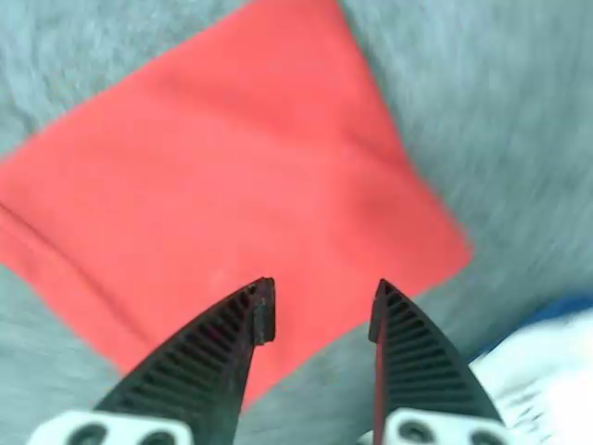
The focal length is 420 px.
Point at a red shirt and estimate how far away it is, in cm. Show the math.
Position in the image: (223, 185)
Edges: (62, 317), (389, 117)
Span in pixels = √((389 − 62)² + (317 − 117)²) = 383 px
True span ≈ 19.0 cm
Depth = focal length × true span ÷ span in pixels = 420 × 19.0 ÷ 383 = 20.8 cm
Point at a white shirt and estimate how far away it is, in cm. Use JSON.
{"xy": [547, 372], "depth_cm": 19.5}
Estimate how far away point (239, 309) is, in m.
0.116
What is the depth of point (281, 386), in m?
0.233
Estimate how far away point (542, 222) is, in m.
0.215
